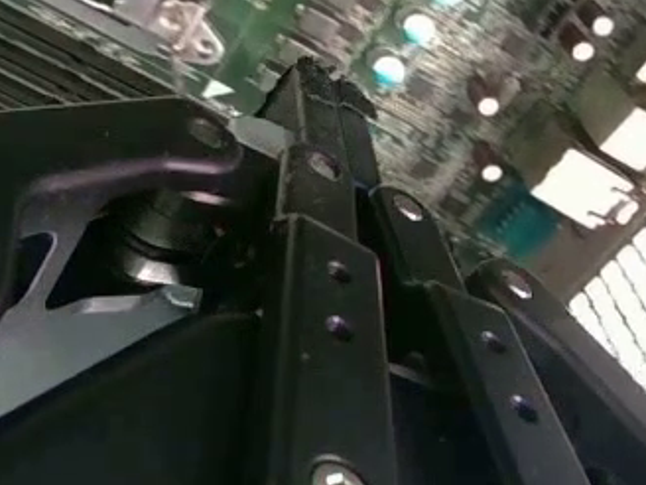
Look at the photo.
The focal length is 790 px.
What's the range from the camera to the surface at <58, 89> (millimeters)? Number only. 214
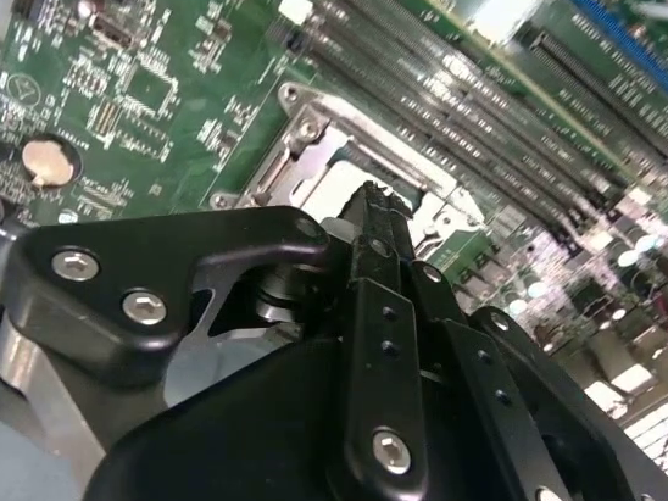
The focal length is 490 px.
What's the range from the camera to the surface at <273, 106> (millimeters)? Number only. 186
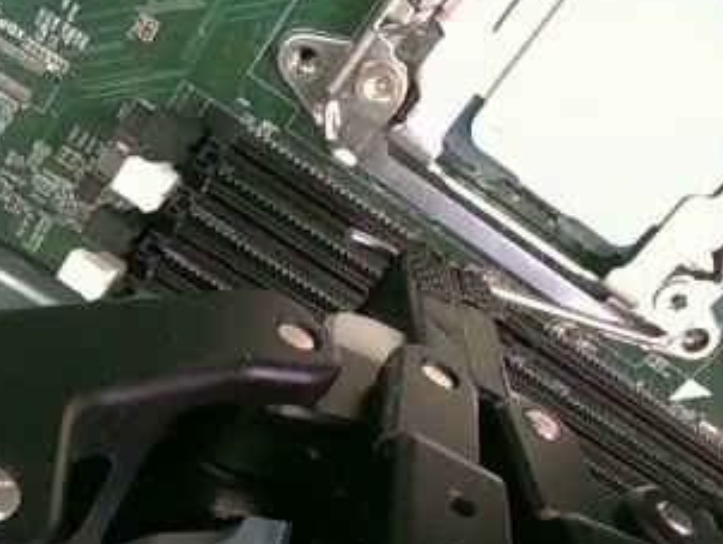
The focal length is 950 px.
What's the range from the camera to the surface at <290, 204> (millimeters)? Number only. 178
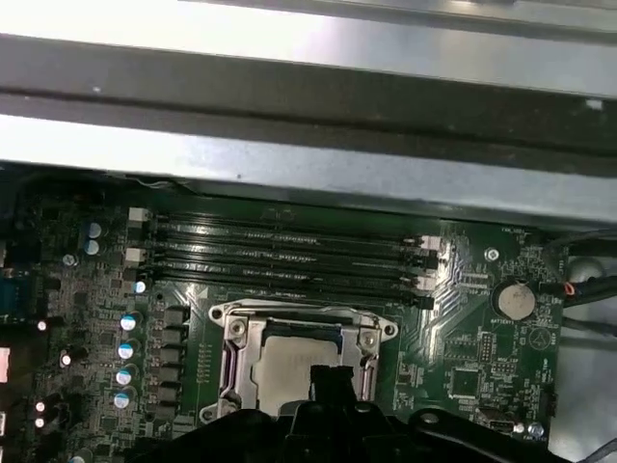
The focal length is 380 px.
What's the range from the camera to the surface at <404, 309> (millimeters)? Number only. 209
